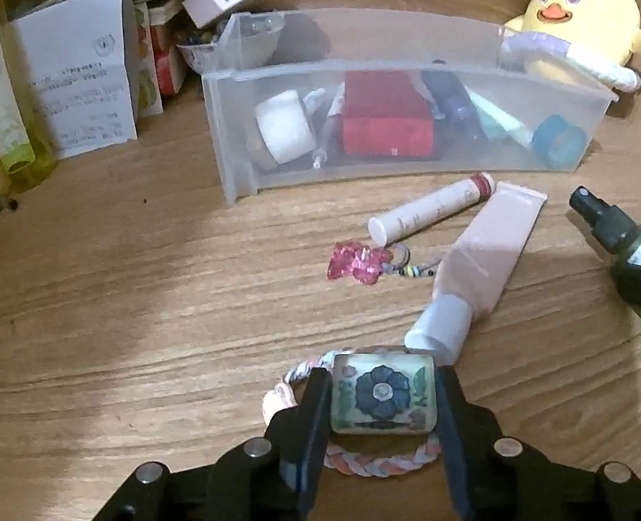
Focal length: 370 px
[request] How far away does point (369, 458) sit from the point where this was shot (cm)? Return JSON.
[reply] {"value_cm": 11.4}
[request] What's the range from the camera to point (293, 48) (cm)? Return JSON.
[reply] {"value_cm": 28.3}
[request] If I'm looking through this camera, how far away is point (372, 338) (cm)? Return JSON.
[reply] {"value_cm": 14.9}
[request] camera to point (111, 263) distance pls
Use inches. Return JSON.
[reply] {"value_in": 7.2}
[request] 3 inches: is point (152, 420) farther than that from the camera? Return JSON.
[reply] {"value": true}
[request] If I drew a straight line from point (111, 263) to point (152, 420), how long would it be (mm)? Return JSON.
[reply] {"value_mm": 96}
